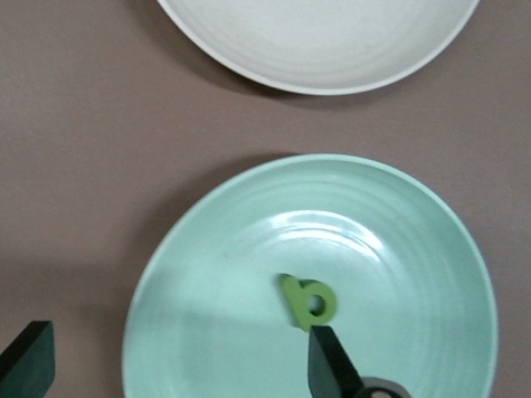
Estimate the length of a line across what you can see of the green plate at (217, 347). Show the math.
Real size ≈ 18.8 cm
Edges: (126, 330), (484, 266)
Size in the image = √((484 − 126)² + (330 − 266)²) = 364 px
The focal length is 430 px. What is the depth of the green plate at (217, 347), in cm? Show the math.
Distance from the camera = focal length × real size ÷ size in the image = 430 × 18.8 ÷ 364 = 22.2 cm
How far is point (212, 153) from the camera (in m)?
0.232
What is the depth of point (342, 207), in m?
0.231
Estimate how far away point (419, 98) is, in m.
0.251
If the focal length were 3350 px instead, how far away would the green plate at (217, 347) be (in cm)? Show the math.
Distance from the camera = focal length × real size ÷ size in the image = 3350 × 18.8 ÷ 364 = 173.0 cm
